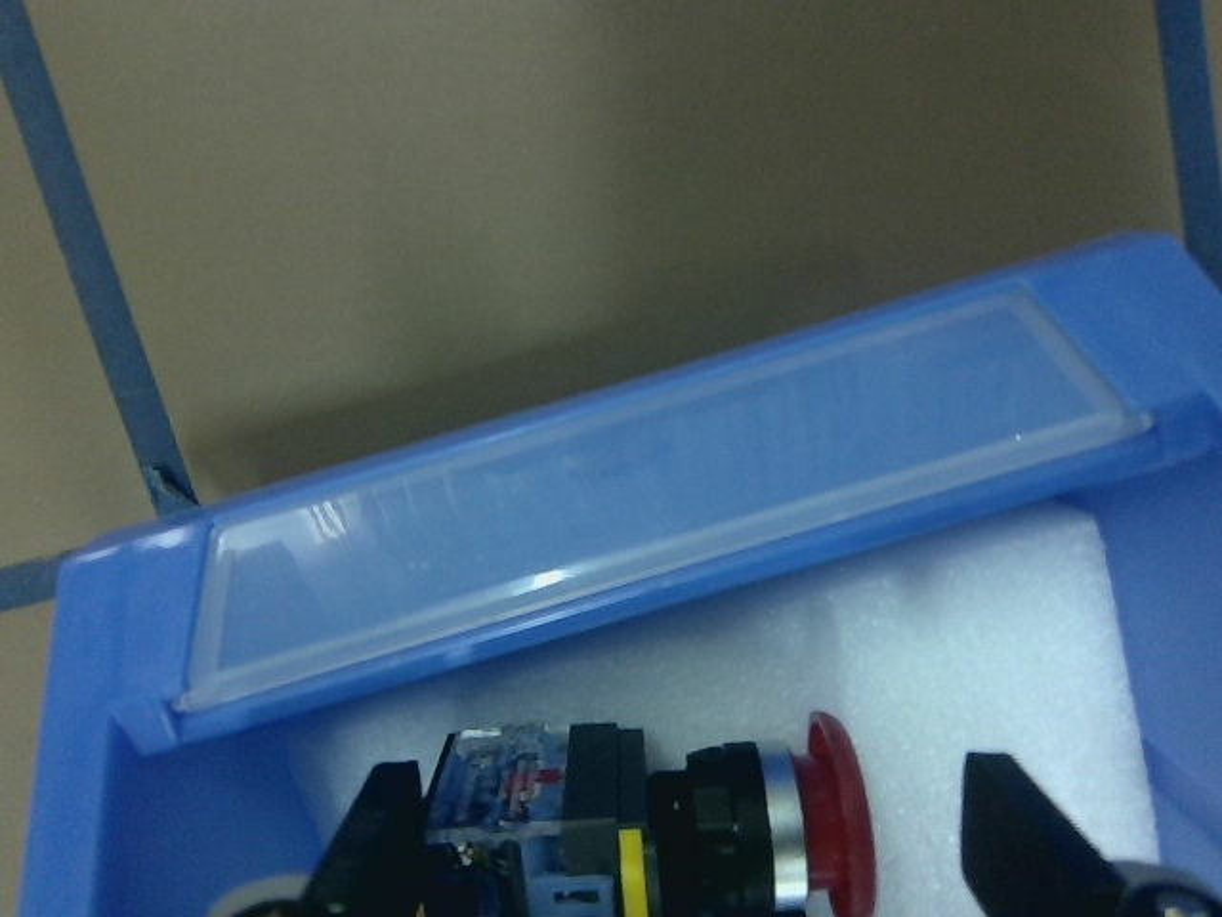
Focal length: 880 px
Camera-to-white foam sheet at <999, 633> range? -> Maybe 0.182 m.
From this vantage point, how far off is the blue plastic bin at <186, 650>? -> That's 0.141 m.
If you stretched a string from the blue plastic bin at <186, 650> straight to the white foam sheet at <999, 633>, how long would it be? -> That's roughly 0.153 m.
